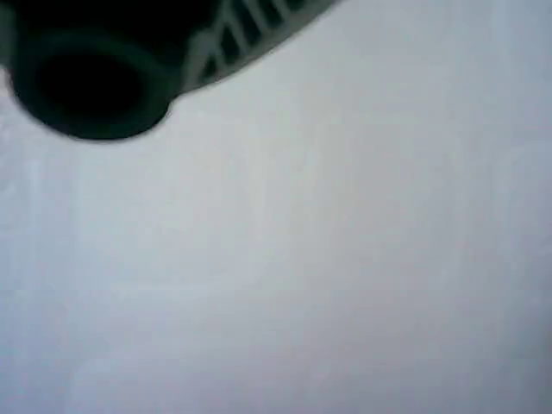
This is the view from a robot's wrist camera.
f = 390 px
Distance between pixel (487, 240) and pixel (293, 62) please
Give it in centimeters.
The distance is about 17 centimeters.
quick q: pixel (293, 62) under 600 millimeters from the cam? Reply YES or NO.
YES
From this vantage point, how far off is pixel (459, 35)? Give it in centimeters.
25 centimeters.
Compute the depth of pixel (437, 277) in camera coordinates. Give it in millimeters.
I'd estimate 262 millimeters.
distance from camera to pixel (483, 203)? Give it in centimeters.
Somewhere near 26 centimeters.
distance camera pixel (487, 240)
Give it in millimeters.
It's 257 millimeters away.
